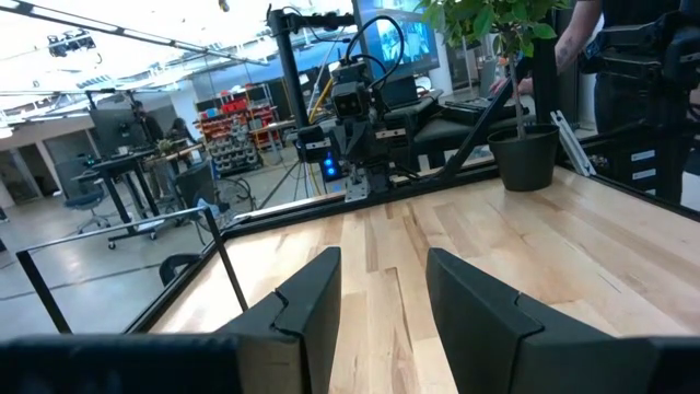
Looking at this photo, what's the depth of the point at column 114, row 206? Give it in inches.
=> Around 140.3 inches.
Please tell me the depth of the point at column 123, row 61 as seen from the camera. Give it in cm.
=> The depth is 383.7 centimetres.
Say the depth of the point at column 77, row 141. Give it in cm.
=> Depth: 388.6 centimetres.
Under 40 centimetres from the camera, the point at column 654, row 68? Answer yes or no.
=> No
